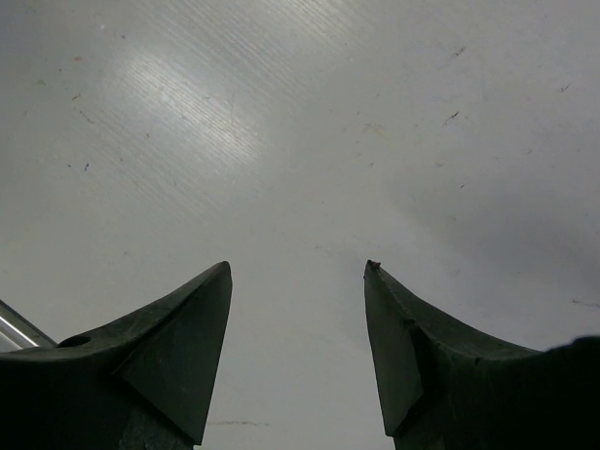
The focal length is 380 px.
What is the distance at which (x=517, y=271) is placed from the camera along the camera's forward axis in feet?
0.803

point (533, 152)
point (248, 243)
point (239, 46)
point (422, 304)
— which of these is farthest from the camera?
point (248, 243)

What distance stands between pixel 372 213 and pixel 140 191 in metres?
0.177

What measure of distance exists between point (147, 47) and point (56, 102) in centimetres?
9.1

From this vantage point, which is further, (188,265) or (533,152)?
(188,265)

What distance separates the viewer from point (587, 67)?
203mm

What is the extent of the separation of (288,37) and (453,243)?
16.9 centimetres

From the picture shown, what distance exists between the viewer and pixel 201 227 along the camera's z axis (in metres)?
0.294

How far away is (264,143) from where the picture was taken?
0.261m

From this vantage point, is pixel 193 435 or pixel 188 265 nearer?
pixel 193 435

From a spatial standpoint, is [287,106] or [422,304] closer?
[422,304]

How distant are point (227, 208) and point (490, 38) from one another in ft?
0.653

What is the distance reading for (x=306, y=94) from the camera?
9.63 inches

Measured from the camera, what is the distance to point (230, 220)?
0.937ft

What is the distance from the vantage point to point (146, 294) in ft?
1.073

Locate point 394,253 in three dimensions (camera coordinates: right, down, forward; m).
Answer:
(0.065, 0.020, 0.262)

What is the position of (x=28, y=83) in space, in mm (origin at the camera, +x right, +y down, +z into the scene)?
(-206, -107, 292)

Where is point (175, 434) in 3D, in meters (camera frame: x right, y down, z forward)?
(-0.030, 0.050, 0.092)

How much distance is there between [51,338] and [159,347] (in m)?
0.368

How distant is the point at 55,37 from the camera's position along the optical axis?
276 mm

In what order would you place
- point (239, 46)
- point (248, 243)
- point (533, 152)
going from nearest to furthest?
point (533, 152) → point (239, 46) → point (248, 243)

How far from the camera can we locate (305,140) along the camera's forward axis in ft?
0.832

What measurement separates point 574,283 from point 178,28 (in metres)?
0.305
